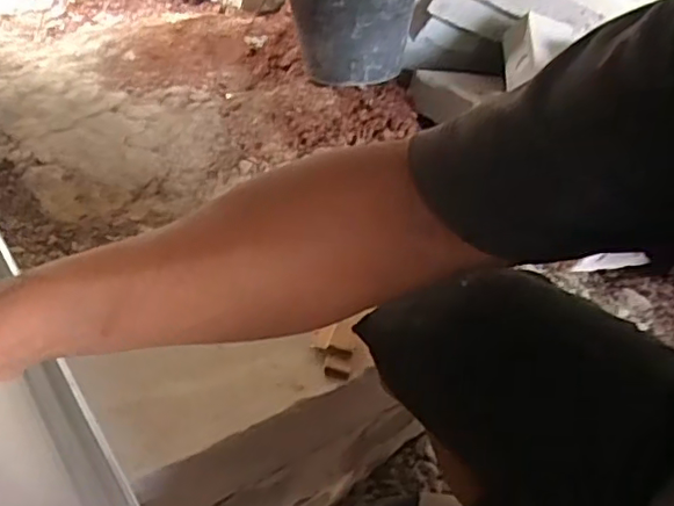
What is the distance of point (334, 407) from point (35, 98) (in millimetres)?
1126

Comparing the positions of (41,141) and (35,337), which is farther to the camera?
(41,141)

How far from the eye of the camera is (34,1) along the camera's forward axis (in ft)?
6.655

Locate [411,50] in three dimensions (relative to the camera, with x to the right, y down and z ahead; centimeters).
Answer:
(14.1, -40.7, 138.3)

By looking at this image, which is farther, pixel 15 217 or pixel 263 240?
pixel 15 217

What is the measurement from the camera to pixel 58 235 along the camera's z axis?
3.313 ft

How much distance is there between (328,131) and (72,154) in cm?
48.5

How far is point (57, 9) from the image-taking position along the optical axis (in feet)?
6.345

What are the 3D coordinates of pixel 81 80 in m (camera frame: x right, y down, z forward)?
(-0.587, -0.392, 1.457)

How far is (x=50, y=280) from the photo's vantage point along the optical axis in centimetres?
29.0

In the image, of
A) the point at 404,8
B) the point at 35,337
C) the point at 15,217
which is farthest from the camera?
the point at 404,8

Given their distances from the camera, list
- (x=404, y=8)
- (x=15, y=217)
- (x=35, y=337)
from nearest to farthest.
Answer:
(x=35, y=337) < (x=15, y=217) < (x=404, y=8)

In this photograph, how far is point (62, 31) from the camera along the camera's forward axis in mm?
1770

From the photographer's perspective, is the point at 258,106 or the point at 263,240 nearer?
the point at 263,240

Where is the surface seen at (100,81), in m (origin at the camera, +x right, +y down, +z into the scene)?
(-0.537, -0.384, 1.443)

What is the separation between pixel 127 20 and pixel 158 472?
5.516ft

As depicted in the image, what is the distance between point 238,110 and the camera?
1.303 m

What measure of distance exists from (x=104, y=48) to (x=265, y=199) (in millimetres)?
1427

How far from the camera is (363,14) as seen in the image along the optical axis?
1.181 meters

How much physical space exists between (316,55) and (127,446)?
0.974 meters

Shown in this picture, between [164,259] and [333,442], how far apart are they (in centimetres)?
34.6

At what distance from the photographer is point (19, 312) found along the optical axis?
0.283 meters

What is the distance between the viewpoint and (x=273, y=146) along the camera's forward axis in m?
1.221
